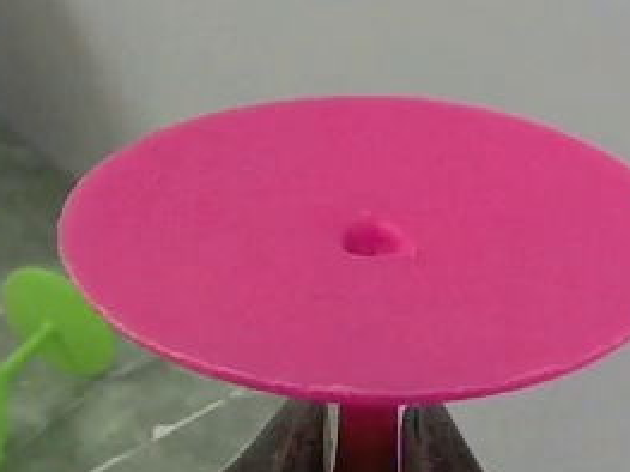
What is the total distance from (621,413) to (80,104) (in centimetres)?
46.0

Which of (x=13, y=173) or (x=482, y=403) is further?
(x=13, y=173)

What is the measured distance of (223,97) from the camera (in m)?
0.555

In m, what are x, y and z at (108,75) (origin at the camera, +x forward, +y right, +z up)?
(0.653, -0.136, 0.106)

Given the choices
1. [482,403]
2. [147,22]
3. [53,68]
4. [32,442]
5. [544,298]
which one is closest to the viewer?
[544,298]

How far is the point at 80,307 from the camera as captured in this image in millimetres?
542

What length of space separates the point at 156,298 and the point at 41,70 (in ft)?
2.183

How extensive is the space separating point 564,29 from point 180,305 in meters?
0.288

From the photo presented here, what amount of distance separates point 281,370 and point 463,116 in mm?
63

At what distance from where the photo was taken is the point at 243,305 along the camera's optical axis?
0.334 feet

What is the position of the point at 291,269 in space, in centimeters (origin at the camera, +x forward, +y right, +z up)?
(10.8, -0.3, -0.4)

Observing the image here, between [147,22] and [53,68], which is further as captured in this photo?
[53,68]

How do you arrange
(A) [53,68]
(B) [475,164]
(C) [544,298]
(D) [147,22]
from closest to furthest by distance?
1. (C) [544,298]
2. (B) [475,164]
3. (D) [147,22]
4. (A) [53,68]

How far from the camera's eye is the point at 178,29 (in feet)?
1.855

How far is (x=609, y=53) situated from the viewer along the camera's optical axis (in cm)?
34.1

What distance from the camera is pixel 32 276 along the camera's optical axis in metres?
0.548

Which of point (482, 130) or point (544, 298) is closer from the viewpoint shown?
point (544, 298)

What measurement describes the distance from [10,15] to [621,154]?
527mm

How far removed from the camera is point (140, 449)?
0.537 metres

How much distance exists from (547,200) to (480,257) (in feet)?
0.055

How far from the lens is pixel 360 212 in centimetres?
11.9

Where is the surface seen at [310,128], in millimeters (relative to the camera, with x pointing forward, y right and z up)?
(138, 0, 15)

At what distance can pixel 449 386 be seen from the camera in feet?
0.297
